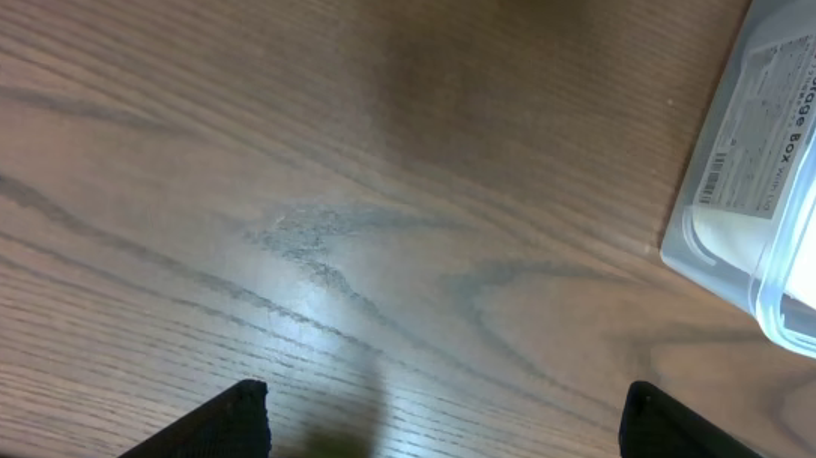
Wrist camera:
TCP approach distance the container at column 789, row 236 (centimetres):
8.7
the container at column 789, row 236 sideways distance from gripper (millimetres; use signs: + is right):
+126
